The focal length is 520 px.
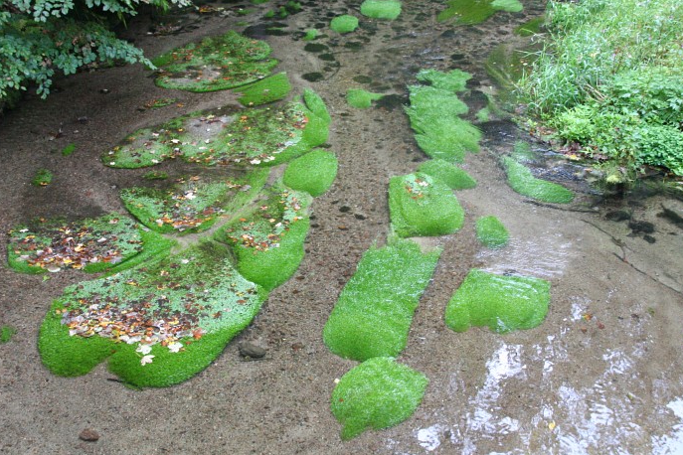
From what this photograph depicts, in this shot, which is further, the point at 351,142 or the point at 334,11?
the point at 334,11

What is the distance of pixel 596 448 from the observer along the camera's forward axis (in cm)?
333

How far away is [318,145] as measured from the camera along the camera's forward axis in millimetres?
6121

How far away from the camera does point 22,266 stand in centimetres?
447

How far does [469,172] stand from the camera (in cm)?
573

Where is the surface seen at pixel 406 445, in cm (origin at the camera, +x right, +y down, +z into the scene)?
(41, 138, 338)

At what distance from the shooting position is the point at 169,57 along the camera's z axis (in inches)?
314

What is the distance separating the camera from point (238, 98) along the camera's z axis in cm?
703

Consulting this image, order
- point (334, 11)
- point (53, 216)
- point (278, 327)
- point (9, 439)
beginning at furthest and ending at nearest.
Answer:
point (334, 11), point (53, 216), point (278, 327), point (9, 439)

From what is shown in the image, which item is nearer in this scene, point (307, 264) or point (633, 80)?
point (307, 264)

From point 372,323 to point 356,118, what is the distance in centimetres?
330

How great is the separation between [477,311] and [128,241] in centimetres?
311

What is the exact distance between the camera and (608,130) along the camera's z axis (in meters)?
5.89

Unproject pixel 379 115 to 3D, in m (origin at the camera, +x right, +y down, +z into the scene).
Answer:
(0.49, -1.45, 6.69)

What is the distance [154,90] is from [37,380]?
15.0ft

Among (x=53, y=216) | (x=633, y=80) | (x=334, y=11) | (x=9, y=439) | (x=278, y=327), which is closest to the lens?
(x=9, y=439)

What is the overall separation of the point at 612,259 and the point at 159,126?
5195mm

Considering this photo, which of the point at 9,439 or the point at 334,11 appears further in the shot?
the point at 334,11

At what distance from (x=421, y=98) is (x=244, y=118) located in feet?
7.79

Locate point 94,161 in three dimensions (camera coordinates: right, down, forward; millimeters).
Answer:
(-2730, -737, 5792)

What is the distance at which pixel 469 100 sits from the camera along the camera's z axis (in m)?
6.98

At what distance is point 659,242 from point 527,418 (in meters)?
2.40

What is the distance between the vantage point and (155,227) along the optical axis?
494 centimetres
